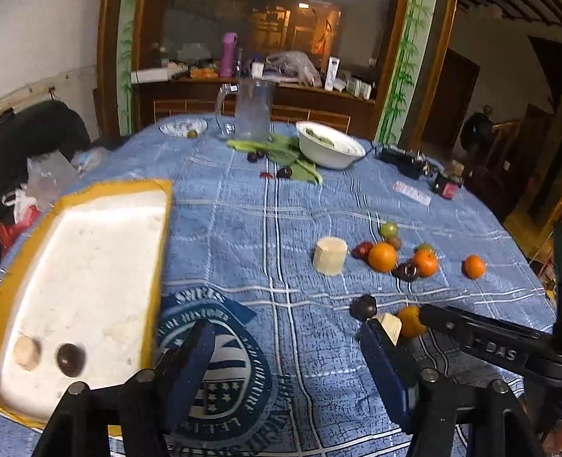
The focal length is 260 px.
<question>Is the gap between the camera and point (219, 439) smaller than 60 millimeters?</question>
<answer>No</answer>
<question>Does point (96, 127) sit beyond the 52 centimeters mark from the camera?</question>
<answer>Yes</answer>
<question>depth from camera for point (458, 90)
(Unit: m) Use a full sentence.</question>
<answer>Point (458, 90) lies at roughly 3.385 meters from the camera.</answer>
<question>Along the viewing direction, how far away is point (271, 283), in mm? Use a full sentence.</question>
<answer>Looking through the camera, point (271, 283) is about 257 millimeters away.</answer>
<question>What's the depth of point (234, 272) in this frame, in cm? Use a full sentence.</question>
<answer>Point (234, 272) sits 26.2 centimeters from the camera.</answer>
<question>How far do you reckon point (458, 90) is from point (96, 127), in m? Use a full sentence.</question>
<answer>The vector from point (458, 90) to point (96, 127) has a length of 5.162 meters.</answer>
